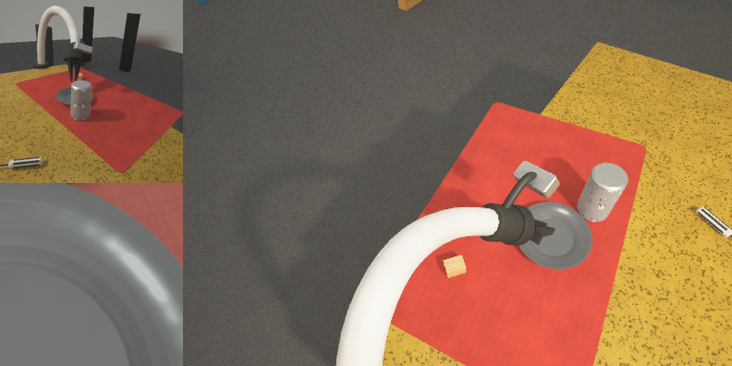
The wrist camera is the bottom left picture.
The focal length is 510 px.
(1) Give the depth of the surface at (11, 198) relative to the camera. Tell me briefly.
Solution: 19.5 centimetres or so.
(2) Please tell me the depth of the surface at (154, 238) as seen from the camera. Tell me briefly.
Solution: 20.7 centimetres from the camera.
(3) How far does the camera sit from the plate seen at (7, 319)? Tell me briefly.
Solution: Depth: 18.8 centimetres.
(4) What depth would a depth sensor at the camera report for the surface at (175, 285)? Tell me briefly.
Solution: It's 20.4 centimetres away.
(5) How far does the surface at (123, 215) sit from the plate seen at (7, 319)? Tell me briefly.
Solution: About 6.2 centimetres apart.
